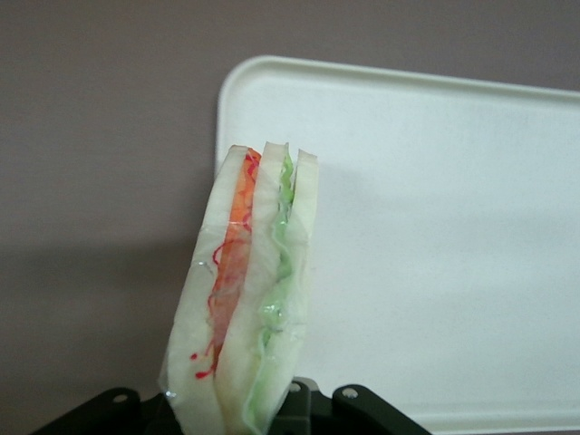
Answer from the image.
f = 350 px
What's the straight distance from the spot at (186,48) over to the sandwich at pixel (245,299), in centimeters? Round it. Around 20 cm
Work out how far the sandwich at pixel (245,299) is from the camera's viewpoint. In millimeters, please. Around 107 mm
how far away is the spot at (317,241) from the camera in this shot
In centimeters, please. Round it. Around 25 cm
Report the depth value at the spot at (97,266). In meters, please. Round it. Around 0.24 m
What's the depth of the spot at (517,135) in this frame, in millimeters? Around 273 mm
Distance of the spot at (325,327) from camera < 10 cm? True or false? False
